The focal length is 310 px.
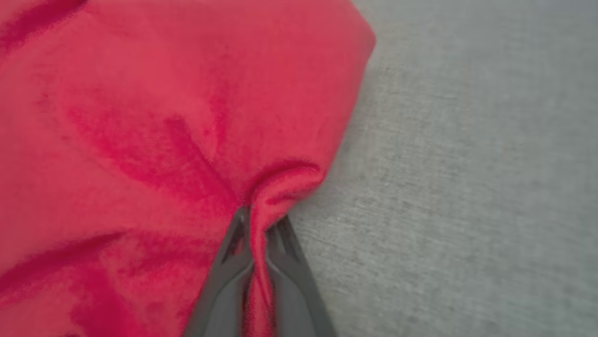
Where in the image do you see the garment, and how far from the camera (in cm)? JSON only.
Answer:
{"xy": [134, 142], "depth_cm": 10.6}

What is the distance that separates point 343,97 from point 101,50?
0.335ft

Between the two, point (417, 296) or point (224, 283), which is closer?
point (224, 283)

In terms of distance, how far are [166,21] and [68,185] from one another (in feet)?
0.25

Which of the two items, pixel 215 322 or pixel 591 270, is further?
pixel 591 270

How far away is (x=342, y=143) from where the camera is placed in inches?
4.63

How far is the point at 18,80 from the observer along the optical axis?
117 millimetres

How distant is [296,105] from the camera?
0.10m

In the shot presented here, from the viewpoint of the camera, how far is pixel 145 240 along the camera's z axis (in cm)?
9.1

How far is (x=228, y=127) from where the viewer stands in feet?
0.34

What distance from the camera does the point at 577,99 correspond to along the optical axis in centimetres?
11.9

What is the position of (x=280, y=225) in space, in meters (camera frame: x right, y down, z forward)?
(-0.005, 0.016, 0.089)

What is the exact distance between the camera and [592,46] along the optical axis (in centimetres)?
13.2

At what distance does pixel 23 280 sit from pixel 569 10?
0.765ft

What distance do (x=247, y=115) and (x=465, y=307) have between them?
8.4 centimetres

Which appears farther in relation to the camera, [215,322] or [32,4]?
[32,4]

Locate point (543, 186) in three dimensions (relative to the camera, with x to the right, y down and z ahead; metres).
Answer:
(0.073, 0.006, 0.103)

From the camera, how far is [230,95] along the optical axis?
0.10 m
